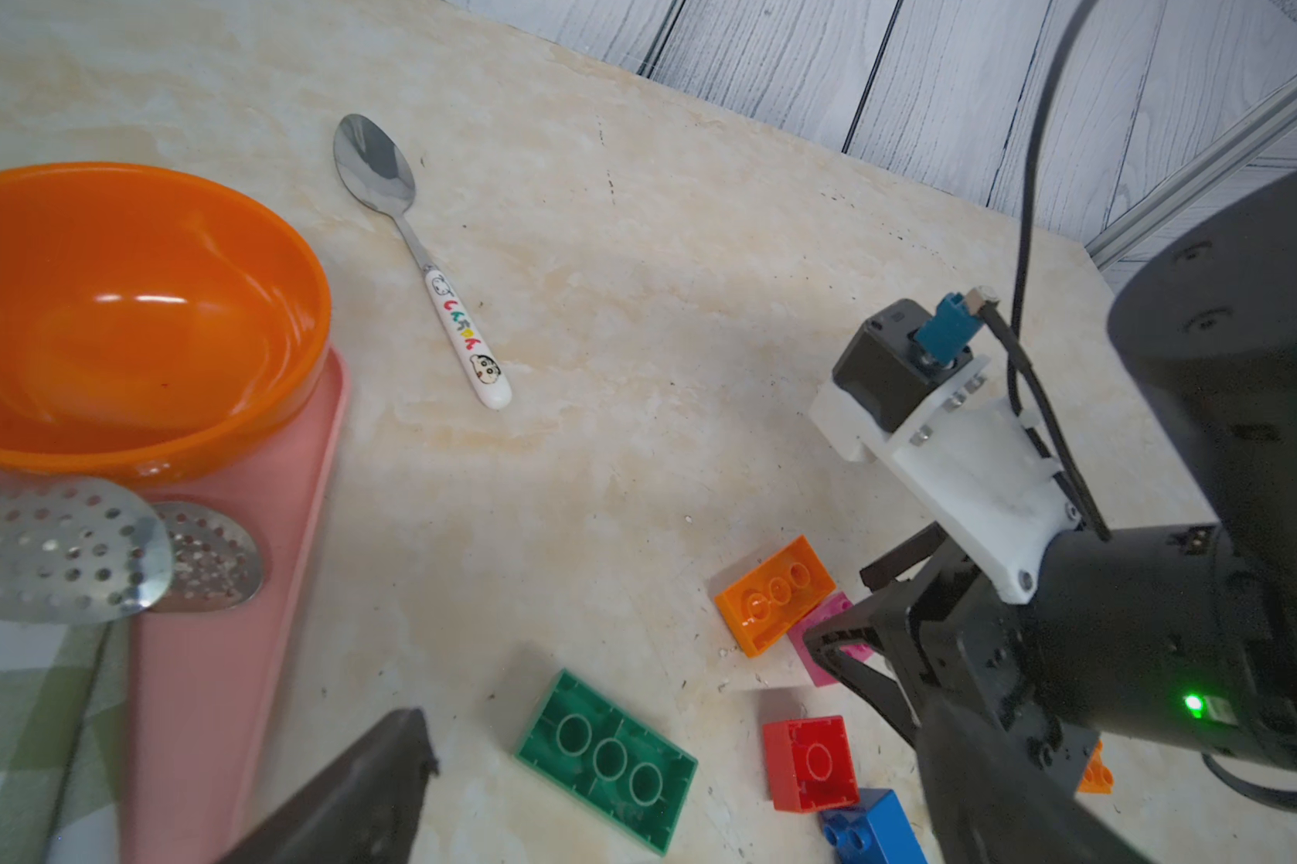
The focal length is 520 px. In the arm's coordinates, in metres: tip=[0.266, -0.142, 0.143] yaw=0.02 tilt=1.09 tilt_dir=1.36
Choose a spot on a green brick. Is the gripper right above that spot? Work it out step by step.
Green brick: pixel (585, 745)
Going straight down, the gripper lands at: (529, 757)
Error right in the picture ≈ 0.019 m
Error up in the picture ≈ 0.004 m
Picture right, in the arm's axes = (cos(yaw), sin(yaw)) = (cos(0.02), sin(0.02)) = (1.000, 0.020)
Picture up, in the arm's axes = (-sin(yaw), cos(yaw)) = (-0.020, 1.000)
Move = error right × picture right + error up × picture up = 0.019 × (1.000, 0.020) + 0.004 × (-0.020, 1.000) = (0.019, 0.004) m
Target = tip + move = (0.266, -0.142) + (0.019, 0.004) = (0.285, -0.138) m
Length of the move = √(0.019² + 0.004²) = 0.019 m
Lined up (within 0.02 m)? 0.019 < 0.02, so yes
